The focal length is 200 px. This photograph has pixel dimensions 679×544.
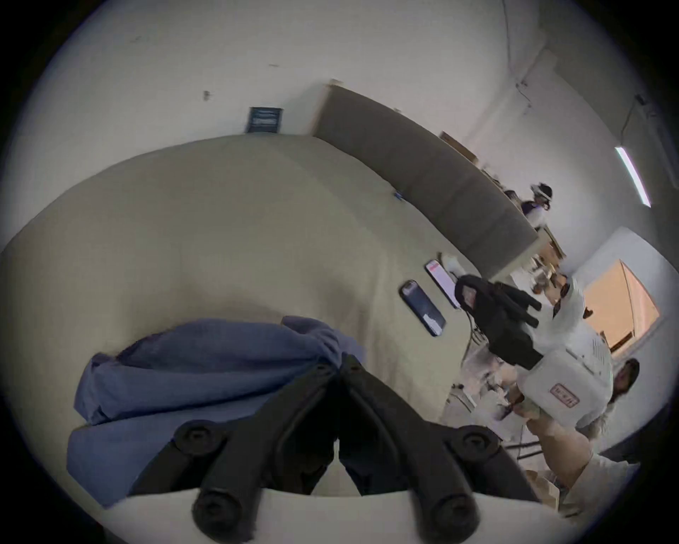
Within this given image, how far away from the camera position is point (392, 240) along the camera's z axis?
524 mm

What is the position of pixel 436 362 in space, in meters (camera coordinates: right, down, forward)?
(0.208, 0.194, 0.375)

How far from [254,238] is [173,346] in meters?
0.237

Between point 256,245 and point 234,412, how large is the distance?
0.909 feet

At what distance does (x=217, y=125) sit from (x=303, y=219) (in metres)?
0.688

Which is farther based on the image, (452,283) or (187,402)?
(452,283)

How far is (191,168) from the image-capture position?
15.42 inches

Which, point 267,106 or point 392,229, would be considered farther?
point 267,106

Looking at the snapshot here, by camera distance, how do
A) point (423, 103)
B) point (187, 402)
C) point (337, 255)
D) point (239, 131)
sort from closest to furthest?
point (187, 402), point (337, 255), point (239, 131), point (423, 103)

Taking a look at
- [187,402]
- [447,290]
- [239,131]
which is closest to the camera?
[187,402]

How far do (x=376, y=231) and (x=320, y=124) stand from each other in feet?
2.379

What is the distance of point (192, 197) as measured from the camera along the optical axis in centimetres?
34.4

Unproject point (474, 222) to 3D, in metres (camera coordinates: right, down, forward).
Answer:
(0.479, -0.181, 0.600)

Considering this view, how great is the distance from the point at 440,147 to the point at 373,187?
0.305 meters

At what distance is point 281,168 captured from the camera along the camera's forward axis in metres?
0.531

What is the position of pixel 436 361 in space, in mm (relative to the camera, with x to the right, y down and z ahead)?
(209, 192, 376)

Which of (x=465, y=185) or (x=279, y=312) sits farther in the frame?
(x=465, y=185)

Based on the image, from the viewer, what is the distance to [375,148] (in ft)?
2.366

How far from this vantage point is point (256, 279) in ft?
1.027

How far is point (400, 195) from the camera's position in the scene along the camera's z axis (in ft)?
2.252

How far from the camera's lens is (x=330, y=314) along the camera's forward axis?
337 millimetres

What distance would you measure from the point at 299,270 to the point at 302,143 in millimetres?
619

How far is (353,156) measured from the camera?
790 mm
